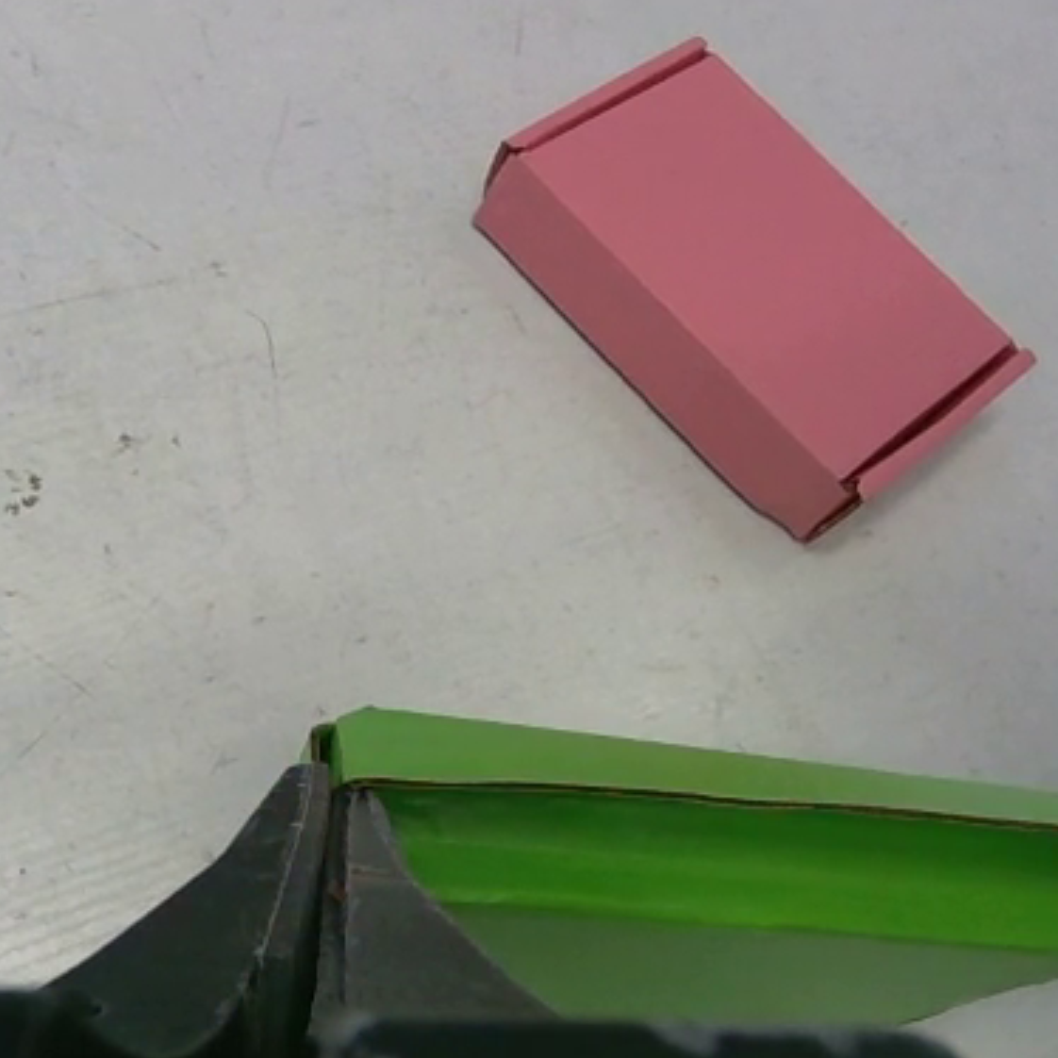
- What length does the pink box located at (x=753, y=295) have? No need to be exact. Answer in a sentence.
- Tip to tip, the pink box located at (x=753, y=295) measures about 129 millimetres.
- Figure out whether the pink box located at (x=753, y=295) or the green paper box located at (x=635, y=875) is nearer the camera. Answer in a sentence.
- In the depth comparison of the green paper box located at (x=635, y=875) and the pink box located at (x=753, y=295), the closer one is the green paper box.
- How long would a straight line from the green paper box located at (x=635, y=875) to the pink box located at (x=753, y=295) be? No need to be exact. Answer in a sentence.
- The estimated distance from the pink box located at (x=753, y=295) to the green paper box located at (x=635, y=875) is 184 millimetres.
